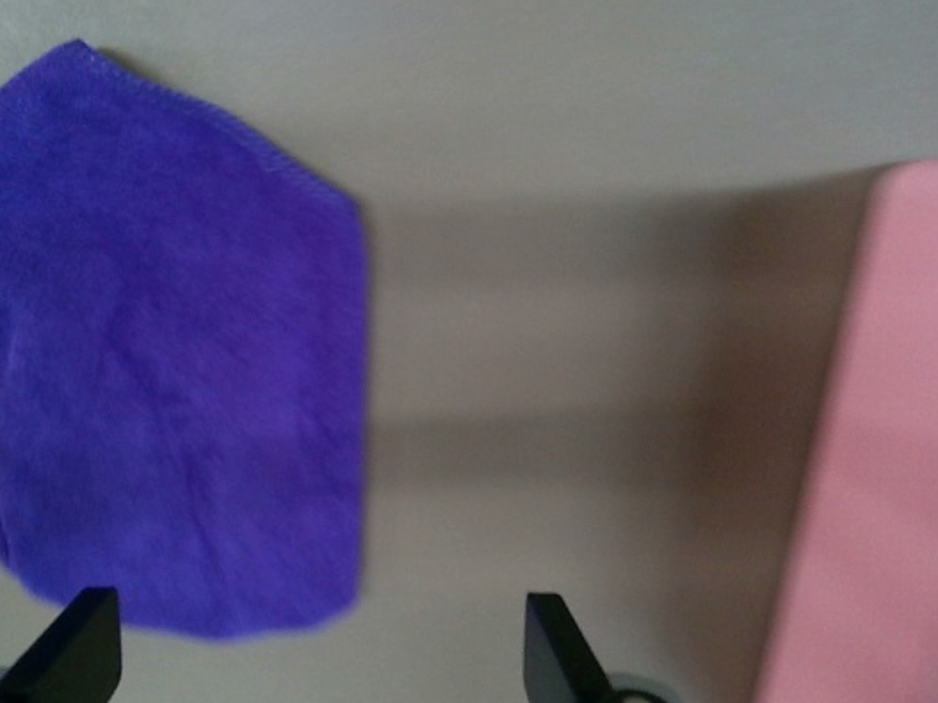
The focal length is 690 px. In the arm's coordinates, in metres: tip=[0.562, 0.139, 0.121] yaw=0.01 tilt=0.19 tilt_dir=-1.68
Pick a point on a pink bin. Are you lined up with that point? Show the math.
Pink bin: pixel (869, 495)
Spot straight below the gripper: (351, 410)
Error right in the image ≈ 0.224 m
Error up in the image ≈ -0.042 m
Image right, in the arm's axes = (cos(yaw), sin(yaw)) = (cos(0.01), sin(0.01)) = (1.000, 0.010)
Image up, in the arm's axes = (-sin(yaw), cos(yaw)) = (-0.010, 1.000)
Move = error right × image right + error up × image up = 0.224 × (1.000, 0.010) + (-0.042) × (-0.010, 1.000) = (0.224, -0.040) m
Goal = tip + move = (0.562, 0.139) + (0.224, -0.040) = (0.786, 0.099) m
Distance to move = √(0.224² + (-0.040)²) = 0.228 m
Lined up (within 0.02 m)? 0.228 ≥ 0.02, so no
